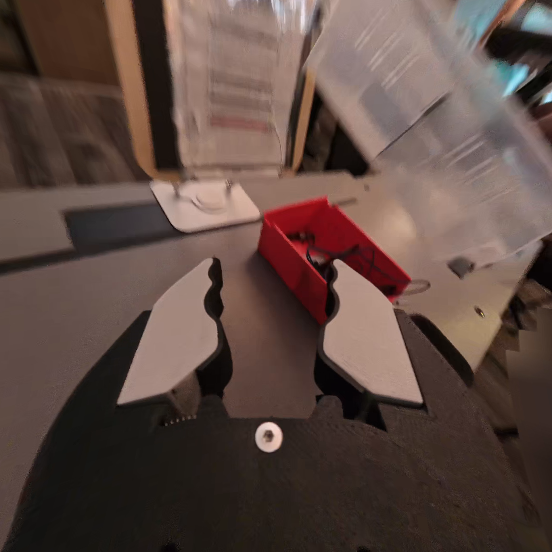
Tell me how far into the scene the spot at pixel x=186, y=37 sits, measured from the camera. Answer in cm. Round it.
Around 30 cm.

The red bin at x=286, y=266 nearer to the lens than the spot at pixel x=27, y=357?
No.

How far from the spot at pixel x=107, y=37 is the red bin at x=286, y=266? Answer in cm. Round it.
Around 263 cm.

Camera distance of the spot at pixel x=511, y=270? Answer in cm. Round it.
Around 104 cm.

